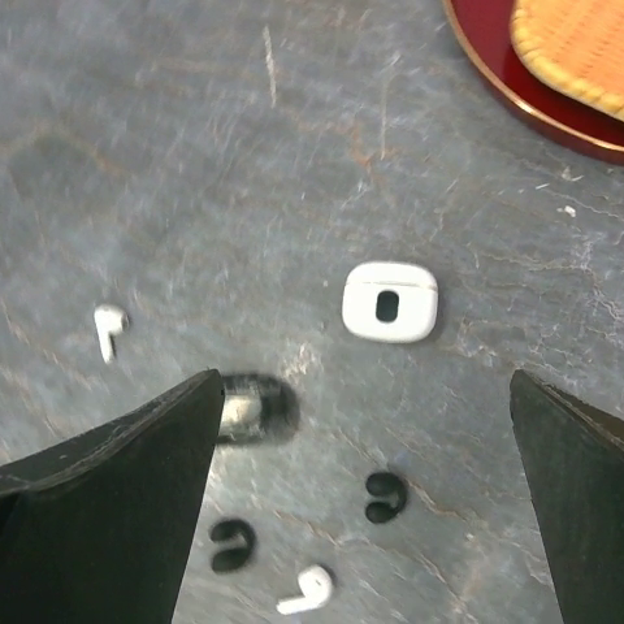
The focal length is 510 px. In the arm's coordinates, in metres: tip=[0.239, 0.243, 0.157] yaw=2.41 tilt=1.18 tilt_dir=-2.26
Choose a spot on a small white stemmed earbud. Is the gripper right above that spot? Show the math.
Small white stemmed earbud: at (315, 579)
Spot straight below the gripper: (395, 428)
Offset right in the image ≈ -0.042 m
Offset up in the image ≈ -0.076 m
Image right, in the arm's axes = (cos(yaw), sin(yaw)) = (cos(2.41), sin(2.41)) = (-0.744, 0.668)
Image up, in the arm's axes = (-sin(yaw), cos(yaw)) = (-0.668, -0.744)
Move = offset right * image right + offset up * image up = -0.042 * (-0.744, 0.668) + (-0.076) * (-0.668, -0.744) = (0.082, 0.028) m
New position = tip + move = (0.239, 0.243) + (0.082, 0.028) = (0.321, 0.271) m
Distance to move = sqrt(0.082^2 + 0.028^2) = 0.087 m
Lined up (within 0.02 m)? 0.087 >= 0.02, so no
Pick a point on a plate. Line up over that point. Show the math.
Plate: at (480, 22)
Spot straight below the gripper: (395, 428)
Offset right in the image ≈ 0.063 m
Offset up in the image ≈ 0.266 m
Image right, in the arm's axes = (cos(yaw), sin(yaw)) = (cos(2.41), sin(2.41)) = (-0.744, 0.668)
Image up, in the arm's axes = (-sin(yaw), cos(yaw)) = (-0.668, -0.744)
Move = offset right * image right + offset up * image up = 0.063 * (-0.744, 0.668) + 0.266 * (-0.668, -0.744) = (-0.225, -0.156) m
New position = tip + move = (0.239, 0.243) + (-0.225, -0.156) = (0.014, 0.087) m
Distance to move = sqrt((-0.225)^2 + (-0.156)^2) = 0.274 m
Lined up to begin with (within 0.02 m)? 0.274 >= 0.02, so no
